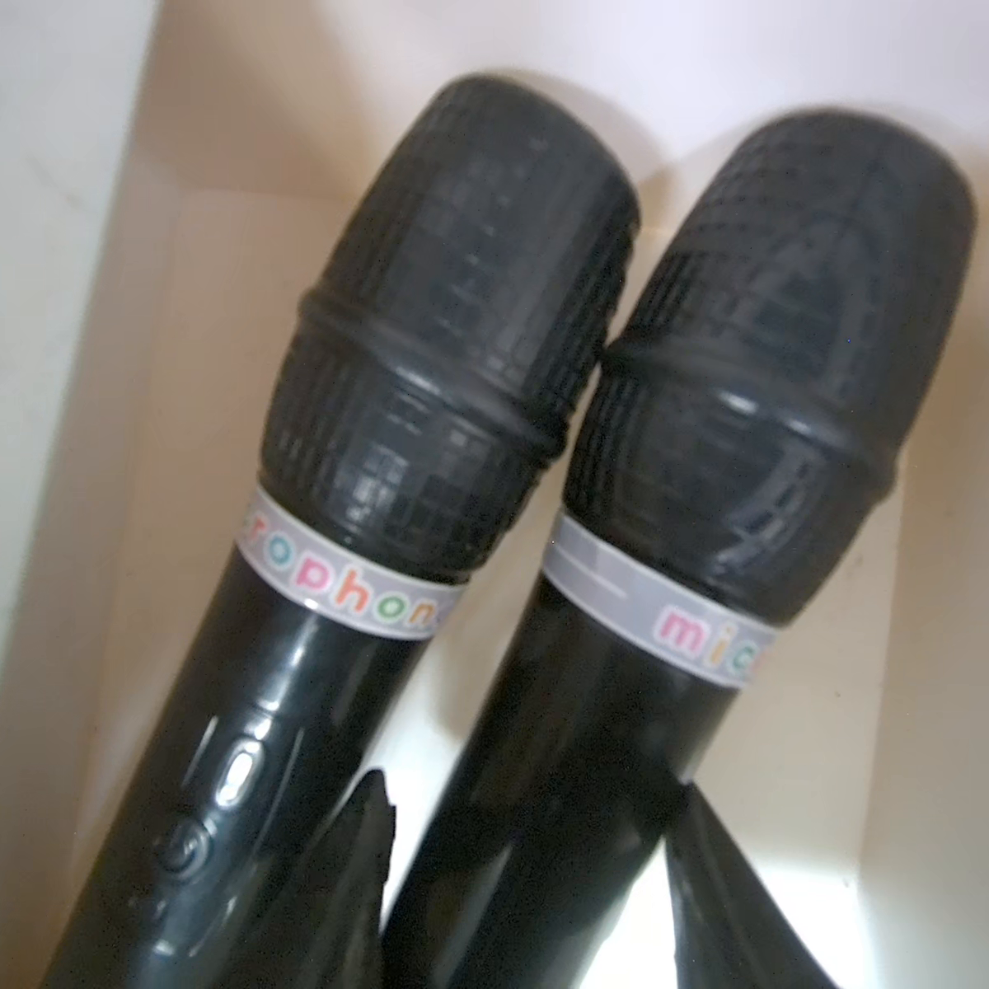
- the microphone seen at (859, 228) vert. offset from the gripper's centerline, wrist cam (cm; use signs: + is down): -8.4
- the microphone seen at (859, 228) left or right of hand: right
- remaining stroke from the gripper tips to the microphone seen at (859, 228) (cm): 2.3
